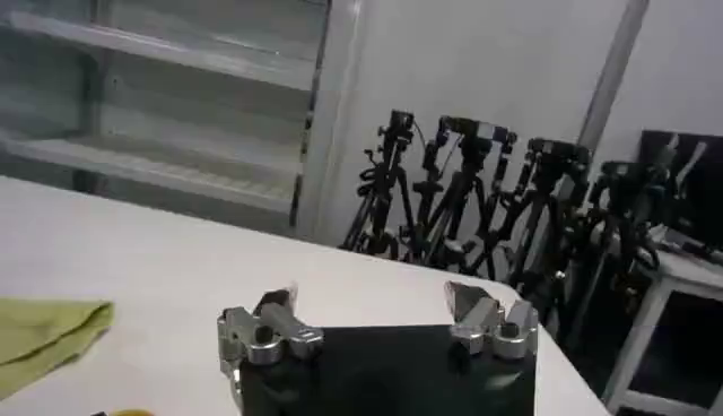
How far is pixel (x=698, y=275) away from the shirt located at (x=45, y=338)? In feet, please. A string stretched from pixel (x=698, y=275) to the shirt located at (x=45, y=338) would measure 5.3 ft.
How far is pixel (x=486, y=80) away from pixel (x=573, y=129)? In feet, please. A string stretched from pixel (x=486, y=80) to pixel (x=573, y=129) would measure 1.4 ft.
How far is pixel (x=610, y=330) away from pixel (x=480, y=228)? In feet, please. A string stretched from pixel (x=610, y=330) to pixel (x=480, y=228) would measure 1.9 ft.
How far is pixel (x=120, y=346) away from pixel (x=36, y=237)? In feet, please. A string stretched from pixel (x=120, y=346) to pixel (x=36, y=237) would measure 0.9 ft.
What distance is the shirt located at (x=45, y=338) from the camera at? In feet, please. Along the camera's viewing axis, the shirt located at (x=45, y=338) is 1.1 ft out.
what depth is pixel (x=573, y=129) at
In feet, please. Pixel (x=573, y=129) is at a depth of 5.3 ft.
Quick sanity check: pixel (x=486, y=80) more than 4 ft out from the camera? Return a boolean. true
